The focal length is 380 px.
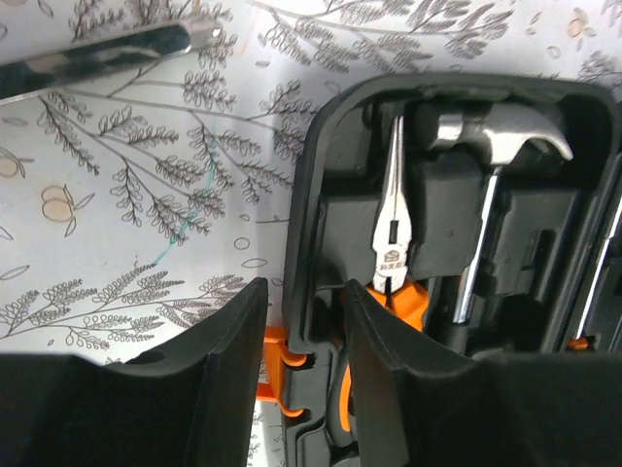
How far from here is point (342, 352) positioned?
0.163 metres

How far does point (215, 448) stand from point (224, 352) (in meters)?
0.018

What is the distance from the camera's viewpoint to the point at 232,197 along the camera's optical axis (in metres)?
0.154

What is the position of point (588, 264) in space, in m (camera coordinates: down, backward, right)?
(0.013, -0.198, 0.146)

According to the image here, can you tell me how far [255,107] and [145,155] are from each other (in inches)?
1.75

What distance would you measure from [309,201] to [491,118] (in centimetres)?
8.2

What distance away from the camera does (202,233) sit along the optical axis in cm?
15.6

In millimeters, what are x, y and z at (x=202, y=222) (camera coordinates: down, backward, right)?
(-7, -154, -45)

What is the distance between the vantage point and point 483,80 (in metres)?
0.140

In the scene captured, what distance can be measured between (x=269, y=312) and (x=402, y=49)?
12.9cm

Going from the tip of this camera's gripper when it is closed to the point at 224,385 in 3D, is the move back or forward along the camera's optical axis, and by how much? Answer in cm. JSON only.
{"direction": "back", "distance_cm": 7.1}

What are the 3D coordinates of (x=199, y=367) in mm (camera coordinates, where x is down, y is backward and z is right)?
(23, -67, -20)

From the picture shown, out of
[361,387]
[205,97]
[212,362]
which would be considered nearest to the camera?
[212,362]

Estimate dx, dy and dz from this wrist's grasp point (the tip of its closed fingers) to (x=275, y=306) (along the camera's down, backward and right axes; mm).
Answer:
(14, -30, -14)

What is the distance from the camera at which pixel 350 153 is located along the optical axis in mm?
153

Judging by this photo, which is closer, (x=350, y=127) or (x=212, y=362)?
(x=212, y=362)

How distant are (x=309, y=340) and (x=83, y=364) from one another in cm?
12.5

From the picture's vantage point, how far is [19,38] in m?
0.116

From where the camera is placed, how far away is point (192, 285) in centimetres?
16.3

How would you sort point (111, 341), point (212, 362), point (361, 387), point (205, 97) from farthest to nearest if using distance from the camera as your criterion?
point (111, 341) → point (205, 97) → point (361, 387) → point (212, 362)

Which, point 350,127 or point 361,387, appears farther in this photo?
point 350,127

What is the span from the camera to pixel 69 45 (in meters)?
0.120

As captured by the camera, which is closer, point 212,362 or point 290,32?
point 212,362

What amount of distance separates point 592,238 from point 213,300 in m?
0.192

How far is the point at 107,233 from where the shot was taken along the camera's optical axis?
0.144m

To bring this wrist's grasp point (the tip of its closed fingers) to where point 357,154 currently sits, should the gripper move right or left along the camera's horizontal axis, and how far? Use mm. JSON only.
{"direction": "right", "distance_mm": 22}

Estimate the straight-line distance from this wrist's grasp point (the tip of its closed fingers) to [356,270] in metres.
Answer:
0.023
